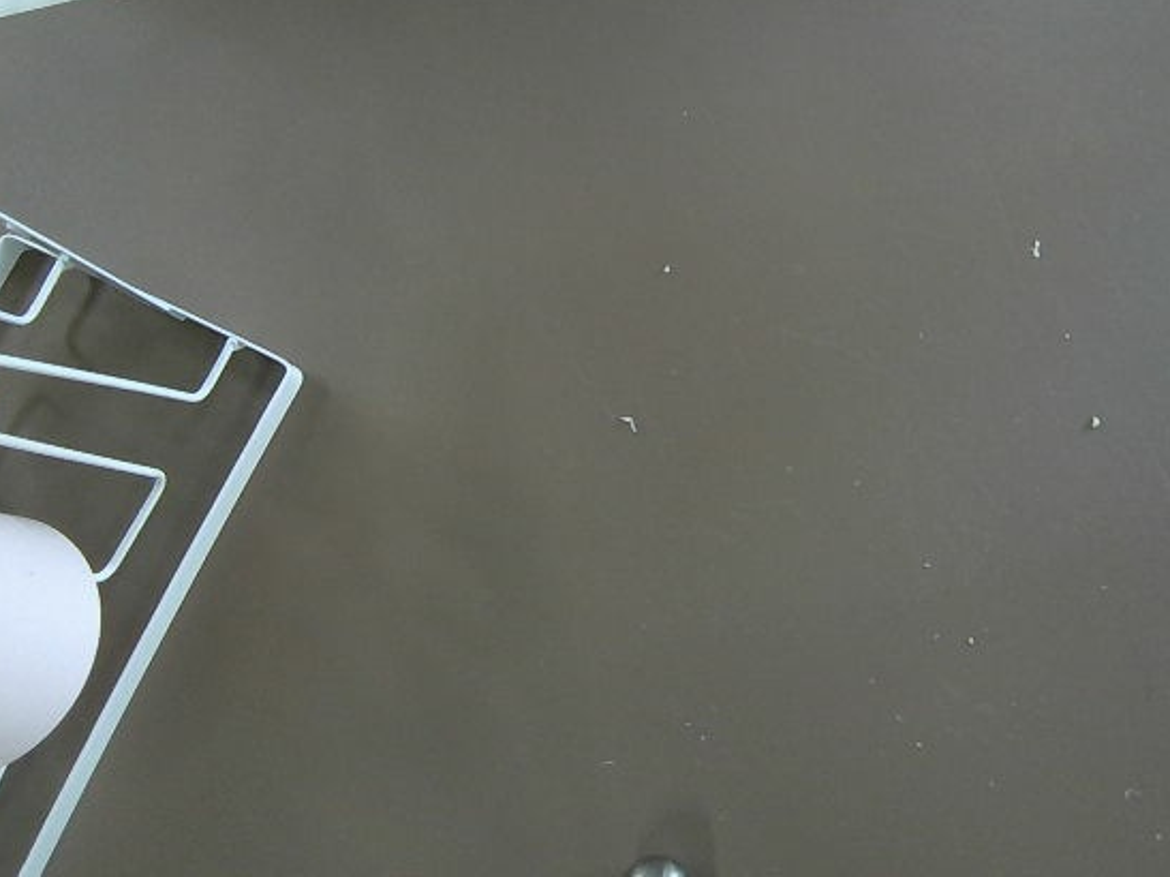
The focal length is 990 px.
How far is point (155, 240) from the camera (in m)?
0.405
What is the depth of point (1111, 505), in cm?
37.4
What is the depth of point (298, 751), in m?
0.361
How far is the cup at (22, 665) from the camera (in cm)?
27.7
